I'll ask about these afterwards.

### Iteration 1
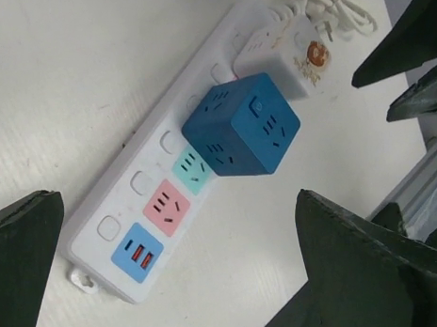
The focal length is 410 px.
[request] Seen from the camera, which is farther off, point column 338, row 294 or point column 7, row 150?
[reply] point column 7, row 150
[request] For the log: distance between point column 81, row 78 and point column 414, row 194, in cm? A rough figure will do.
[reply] 55

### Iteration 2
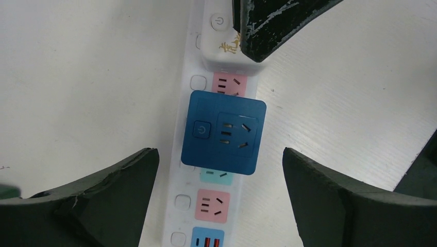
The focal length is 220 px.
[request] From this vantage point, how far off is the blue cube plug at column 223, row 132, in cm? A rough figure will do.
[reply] 17
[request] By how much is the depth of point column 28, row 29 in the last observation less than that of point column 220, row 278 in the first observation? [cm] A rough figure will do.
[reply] 14
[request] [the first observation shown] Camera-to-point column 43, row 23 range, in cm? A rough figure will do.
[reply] 29
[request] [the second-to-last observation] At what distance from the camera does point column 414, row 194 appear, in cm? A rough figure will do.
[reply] 66
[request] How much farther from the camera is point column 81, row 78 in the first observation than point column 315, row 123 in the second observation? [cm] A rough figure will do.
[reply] 6
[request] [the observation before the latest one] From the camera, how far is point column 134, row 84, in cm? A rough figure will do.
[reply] 34
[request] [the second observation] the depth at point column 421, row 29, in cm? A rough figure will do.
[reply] 24
